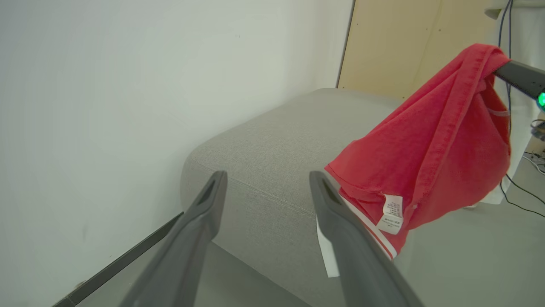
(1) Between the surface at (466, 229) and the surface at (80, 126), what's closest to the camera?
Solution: surface at (80, 126)
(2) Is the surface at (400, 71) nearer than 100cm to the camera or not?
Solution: no
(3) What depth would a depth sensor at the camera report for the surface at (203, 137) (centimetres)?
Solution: 68.4
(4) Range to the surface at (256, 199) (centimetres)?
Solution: 41.5
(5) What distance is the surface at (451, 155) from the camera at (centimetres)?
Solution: 23.0
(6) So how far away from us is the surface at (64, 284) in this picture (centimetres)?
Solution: 44.9
